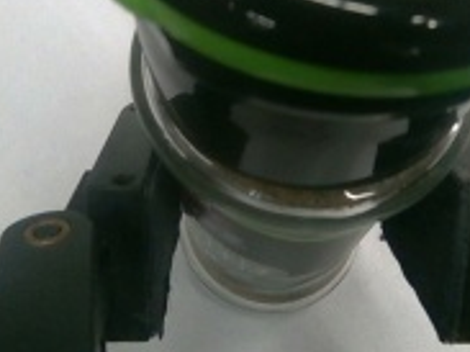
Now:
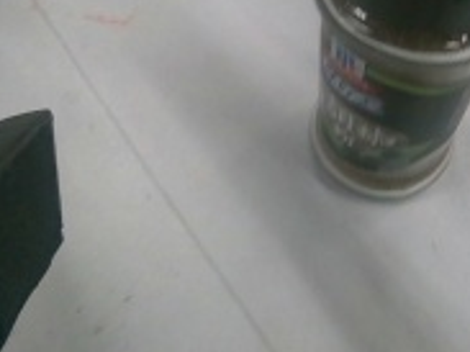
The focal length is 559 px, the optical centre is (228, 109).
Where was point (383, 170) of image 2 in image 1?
[263, 289]
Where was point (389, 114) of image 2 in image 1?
[253, 251]
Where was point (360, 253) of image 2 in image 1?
out of view
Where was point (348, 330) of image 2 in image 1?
out of view
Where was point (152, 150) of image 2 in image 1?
out of view
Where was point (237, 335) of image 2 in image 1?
out of view
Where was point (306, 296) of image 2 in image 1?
out of view
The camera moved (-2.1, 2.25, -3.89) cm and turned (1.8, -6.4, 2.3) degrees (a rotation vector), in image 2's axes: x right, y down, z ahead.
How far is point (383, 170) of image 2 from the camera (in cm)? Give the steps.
Match in image 1: (263, 289)
Lens distortion: small
With the camera's turn undone = (263, 289) rotated by (-1.8, 6.4, -2.3) degrees = (335, 308)
Disparity in y = 308 − 170 = 138 px
Pixels from centre = 308 − 109 = 199 px
Depth = (focal length × move down − pixels from centre × move ahead) ÷ disparity = (559 × 2.25 − 199 × (-3.89)) ÷ 138 = (1257.75 − (-774.11)) ÷ 138 = 2031.86 ÷ 138 = 14.7 cm
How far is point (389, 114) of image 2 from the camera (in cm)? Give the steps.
Match in image 1: (253, 251)
Lens distortion: small
With the camera's turn undone = (253, 251) rotated by (-1.8, 6.4, -2.3) degrees = (323, 269)
Disparity in y = 269 − 114 = 155 px
Pixels from centre = 269 − 109 = 160 px
Depth = (focal length × move down − pixels from centre × move ahead) ÷ disparity = (559 × 2.25 − 160 × (-3.89)) ÷ 155 = (1257.75 − (-622.4)) ÷ 155 = 1880.15 ÷ 155 = 12.1 cm
